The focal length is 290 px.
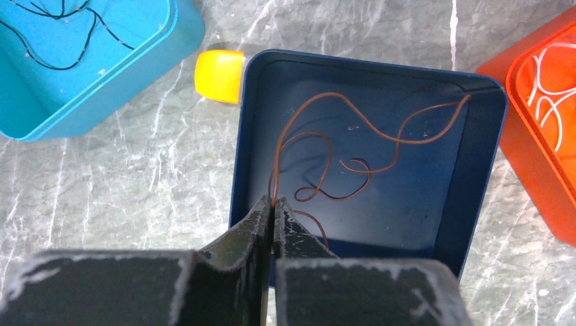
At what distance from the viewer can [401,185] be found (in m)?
0.267

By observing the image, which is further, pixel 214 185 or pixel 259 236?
pixel 214 185

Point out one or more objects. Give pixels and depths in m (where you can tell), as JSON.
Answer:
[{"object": "dark blue tray", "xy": [475, 170], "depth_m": 0.221}, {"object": "yellow cap", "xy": [219, 74], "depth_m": 0.242}, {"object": "thin brown cable", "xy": [353, 146]}]

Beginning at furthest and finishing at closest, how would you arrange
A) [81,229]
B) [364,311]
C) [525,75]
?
[81,229] → [525,75] → [364,311]

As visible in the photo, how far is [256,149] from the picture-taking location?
0.273 metres

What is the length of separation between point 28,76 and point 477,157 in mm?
413

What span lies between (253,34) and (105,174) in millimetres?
204

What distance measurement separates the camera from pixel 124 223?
30.7 cm

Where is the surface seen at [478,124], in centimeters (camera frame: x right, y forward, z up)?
(14.9, 22.6, 3.1)

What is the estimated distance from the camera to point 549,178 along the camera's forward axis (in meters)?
0.215

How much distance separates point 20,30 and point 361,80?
1.071ft

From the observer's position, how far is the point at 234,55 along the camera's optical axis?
241 millimetres

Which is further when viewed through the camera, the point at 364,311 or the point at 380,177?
the point at 380,177

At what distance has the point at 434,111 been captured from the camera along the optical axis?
0.252m

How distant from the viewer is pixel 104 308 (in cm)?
3.0

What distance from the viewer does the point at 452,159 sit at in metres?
0.257

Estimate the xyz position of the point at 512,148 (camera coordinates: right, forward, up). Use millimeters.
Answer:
(184, 236, 13)

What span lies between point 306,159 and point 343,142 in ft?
0.122
